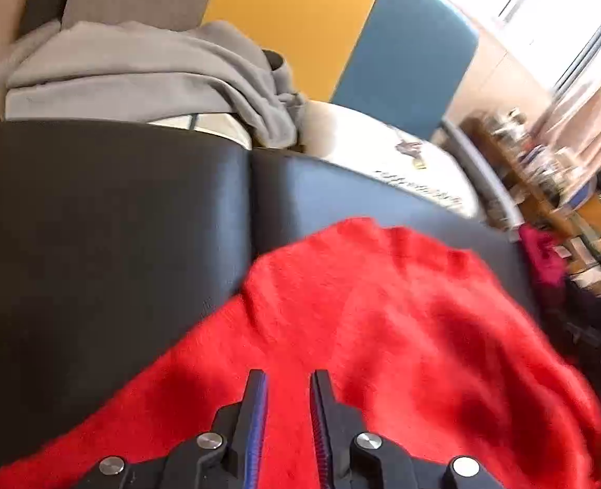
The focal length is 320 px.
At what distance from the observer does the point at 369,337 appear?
21.9 centimetres

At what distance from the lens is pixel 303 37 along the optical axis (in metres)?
0.676

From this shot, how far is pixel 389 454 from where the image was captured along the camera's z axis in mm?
66

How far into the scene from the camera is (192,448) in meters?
0.067

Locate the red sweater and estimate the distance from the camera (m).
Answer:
(373, 346), 0.214 m

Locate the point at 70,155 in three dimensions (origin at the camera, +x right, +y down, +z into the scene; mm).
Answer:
(-214, -93, 238)

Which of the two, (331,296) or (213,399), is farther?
(331,296)

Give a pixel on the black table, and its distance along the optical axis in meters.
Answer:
[61,242], 0.186 meters

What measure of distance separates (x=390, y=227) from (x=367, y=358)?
7.16 inches

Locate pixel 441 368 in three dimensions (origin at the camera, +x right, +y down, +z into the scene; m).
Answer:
(0.114, 0.095, 0.224)

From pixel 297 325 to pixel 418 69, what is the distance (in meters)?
0.877

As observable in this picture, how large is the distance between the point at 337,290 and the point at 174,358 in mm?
127

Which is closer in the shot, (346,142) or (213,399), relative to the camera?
(213,399)

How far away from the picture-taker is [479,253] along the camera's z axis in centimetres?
41.9

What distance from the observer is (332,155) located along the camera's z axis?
24.60 inches

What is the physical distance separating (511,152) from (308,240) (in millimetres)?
1287

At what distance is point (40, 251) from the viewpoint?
0.175m

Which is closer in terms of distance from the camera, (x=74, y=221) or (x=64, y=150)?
(x=74, y=221)

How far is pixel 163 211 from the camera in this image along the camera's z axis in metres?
0.242
